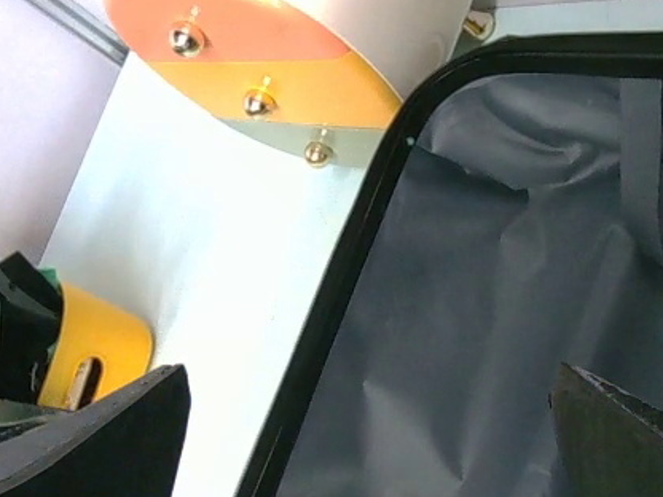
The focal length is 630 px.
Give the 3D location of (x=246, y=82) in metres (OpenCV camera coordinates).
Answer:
(-0.061, -0.121, 0.473)

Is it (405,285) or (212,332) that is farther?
(212,332)

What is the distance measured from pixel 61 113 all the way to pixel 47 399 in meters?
0.496

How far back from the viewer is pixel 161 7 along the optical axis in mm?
420

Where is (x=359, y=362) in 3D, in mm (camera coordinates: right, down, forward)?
(19, 76, 411)

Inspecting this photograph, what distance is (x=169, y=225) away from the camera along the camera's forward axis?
2.397 feet

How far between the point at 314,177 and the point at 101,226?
0.344 metres

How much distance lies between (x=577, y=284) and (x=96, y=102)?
0.773 metres

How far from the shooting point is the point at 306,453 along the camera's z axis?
39.1 centimetres

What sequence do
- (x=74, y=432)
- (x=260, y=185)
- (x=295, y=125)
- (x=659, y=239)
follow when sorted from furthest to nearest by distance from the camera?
(x=260, y=185) > (x=295, y=125) > (x=659, y=239) > (x=74, y=432)

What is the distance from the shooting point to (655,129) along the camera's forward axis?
0.353 m

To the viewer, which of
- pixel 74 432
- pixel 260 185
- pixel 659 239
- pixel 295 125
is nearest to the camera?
pixel 74 432

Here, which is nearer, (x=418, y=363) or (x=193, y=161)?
(x=418, y=363)

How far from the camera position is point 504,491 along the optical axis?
14.71 inches

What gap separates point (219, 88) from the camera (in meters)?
0.505

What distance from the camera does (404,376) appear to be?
16.64 inches

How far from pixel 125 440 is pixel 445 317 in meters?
0.344

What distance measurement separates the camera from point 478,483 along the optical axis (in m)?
0.396

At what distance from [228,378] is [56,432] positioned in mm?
498

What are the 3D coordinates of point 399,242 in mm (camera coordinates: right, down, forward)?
(46, -3, 419)

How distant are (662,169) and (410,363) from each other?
8.00 inches

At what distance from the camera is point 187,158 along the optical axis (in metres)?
0.757

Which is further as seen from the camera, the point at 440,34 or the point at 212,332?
the point at 212,332
